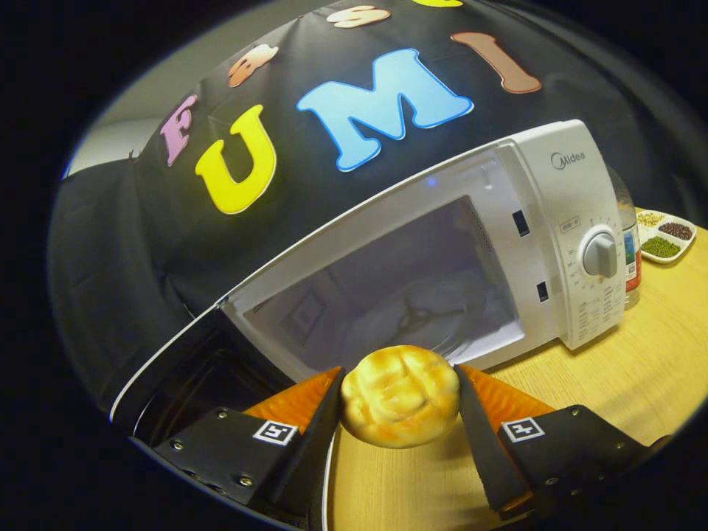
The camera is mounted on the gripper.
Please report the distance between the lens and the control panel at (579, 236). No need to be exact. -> 11 centimeters
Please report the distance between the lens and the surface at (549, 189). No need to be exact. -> 10 centimeters
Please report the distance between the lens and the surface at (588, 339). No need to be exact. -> 14 centimeters
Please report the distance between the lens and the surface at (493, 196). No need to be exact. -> 14 centimeters
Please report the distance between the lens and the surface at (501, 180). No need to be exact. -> 13 centimeters
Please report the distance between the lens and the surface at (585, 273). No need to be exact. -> 12 centimeters
